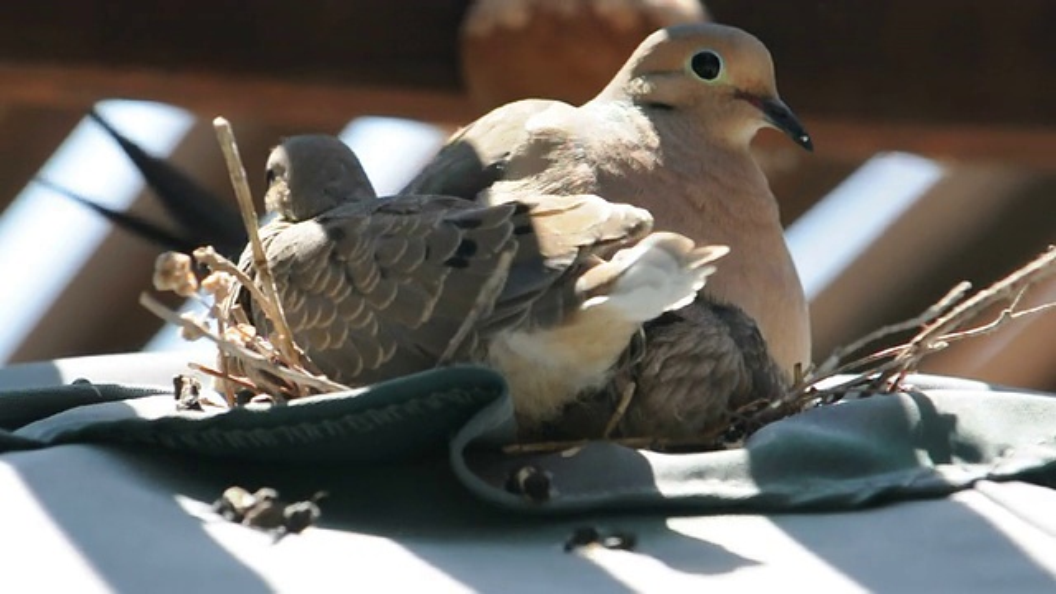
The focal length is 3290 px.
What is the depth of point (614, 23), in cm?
116.3
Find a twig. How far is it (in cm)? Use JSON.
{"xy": [256, 240], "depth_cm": 80.1}
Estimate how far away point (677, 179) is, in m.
0.930
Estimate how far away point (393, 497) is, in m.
0.774
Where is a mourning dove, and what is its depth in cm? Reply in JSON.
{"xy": [466, 279], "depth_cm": 82.4}
